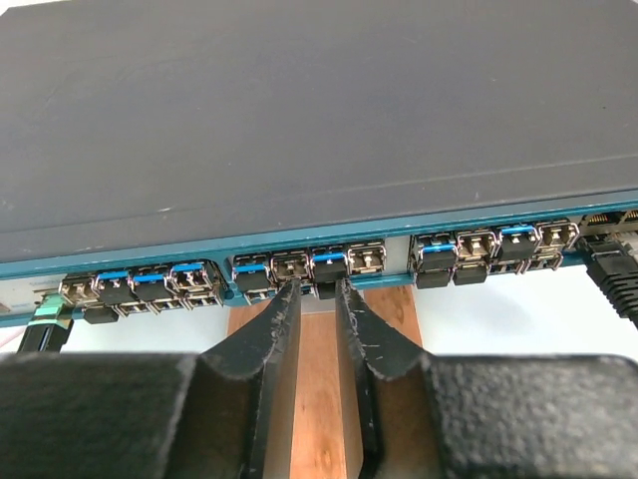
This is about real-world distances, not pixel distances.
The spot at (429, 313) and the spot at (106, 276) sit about 37.2 centimeters from each other.
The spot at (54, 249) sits 14.5 centimeters from the camera.
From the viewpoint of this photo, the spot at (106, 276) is 14.5 centimeters away.
